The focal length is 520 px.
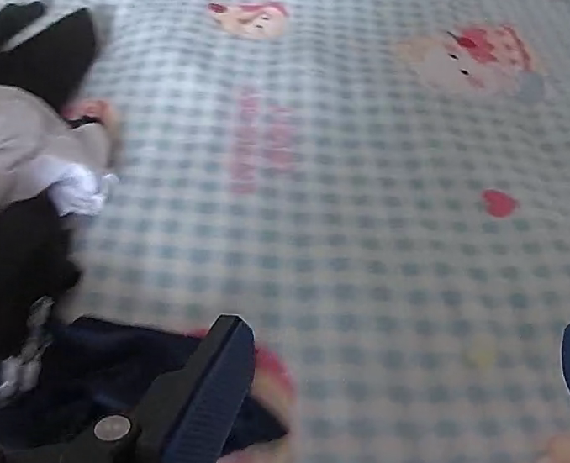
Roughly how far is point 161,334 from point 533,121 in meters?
0.477

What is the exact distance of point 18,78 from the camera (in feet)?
1.941

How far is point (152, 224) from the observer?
1.512ft

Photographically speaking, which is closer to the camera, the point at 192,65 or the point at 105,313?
the point at 105,313

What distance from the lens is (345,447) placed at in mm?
319

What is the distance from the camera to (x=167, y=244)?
1.462 ft

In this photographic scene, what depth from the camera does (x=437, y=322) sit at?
38.1cm

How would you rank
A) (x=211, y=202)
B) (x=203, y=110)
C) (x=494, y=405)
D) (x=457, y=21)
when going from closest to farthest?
(x=494, y=405), (x=211, y=202), (x=203, y=110), (x=457, y=21)

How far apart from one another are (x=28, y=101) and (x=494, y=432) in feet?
1.766

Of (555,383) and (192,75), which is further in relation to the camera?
(192,75)

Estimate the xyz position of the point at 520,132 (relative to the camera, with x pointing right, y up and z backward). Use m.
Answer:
(0.268, 0.113, -0.542)

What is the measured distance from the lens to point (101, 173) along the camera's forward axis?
486mm

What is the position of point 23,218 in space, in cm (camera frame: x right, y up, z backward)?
(-22.8, 0.6, -40.9)

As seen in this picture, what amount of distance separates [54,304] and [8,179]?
0.123m

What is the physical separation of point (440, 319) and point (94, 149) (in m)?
0.374

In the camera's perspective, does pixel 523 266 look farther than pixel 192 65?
No

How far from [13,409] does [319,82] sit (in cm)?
48.7

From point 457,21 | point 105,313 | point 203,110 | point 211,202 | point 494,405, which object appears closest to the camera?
point 494,405

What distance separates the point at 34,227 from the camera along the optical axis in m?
0.414

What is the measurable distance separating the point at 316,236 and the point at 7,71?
1.574 feet

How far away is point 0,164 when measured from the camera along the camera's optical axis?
0.413 meters

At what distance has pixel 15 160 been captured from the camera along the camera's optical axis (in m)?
0.427

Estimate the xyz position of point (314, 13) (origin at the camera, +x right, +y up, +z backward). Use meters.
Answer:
(0.034, 0.321, -0.722)
